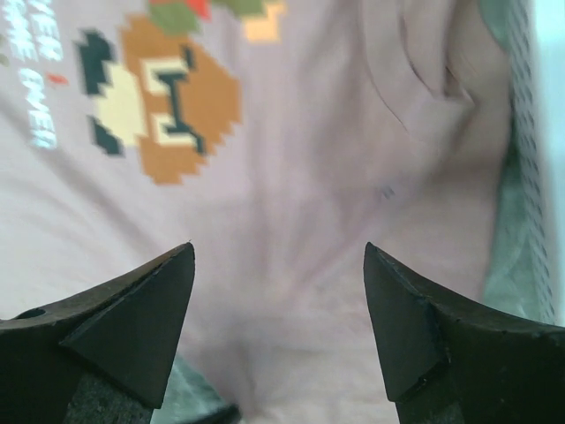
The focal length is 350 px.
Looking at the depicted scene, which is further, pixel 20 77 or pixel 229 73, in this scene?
pixel 20 77

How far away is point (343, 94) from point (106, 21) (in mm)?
160

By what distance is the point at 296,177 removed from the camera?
230 millimetres

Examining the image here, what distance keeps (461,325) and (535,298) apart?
0.695 ft

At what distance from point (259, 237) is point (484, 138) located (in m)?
0.157

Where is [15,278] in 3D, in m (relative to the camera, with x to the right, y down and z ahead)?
(-0.239, 0.060, 0.299)

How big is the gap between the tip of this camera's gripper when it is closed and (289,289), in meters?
0.114

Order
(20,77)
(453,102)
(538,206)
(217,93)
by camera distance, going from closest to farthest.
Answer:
1. (538,206)
2. (453,102)
3. (217,93)
4. (20,77)

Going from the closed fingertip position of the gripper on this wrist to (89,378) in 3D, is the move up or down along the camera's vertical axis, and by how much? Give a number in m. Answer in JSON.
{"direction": "down", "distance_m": 0.017}

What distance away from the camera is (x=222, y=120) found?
8.93 inches

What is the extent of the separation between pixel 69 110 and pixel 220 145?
0.114m

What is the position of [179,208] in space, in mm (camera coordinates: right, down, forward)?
(-80, -1, 251)

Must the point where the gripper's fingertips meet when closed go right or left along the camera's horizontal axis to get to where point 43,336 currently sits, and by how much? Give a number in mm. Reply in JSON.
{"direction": "left", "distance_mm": 37}

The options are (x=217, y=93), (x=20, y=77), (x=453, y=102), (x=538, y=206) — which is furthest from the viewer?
(x=20, y=77)

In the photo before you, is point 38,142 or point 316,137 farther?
point 38,142

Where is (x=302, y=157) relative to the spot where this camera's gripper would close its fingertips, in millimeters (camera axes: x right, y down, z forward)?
(13, -53, 76)

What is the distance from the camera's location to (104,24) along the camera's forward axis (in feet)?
0.727

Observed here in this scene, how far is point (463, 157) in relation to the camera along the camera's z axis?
0.210 metres

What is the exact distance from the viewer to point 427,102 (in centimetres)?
20.4

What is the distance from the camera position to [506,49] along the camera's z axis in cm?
19.0

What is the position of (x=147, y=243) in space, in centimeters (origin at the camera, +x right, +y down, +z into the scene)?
(-10.8, 2.5, 26.4)

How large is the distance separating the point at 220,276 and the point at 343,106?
150 millimetres

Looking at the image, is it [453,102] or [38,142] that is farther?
[38,142]

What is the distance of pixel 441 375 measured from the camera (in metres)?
0.071

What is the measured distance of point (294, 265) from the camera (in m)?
0.250

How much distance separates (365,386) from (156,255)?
191 mm

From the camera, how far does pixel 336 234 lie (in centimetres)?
23.8
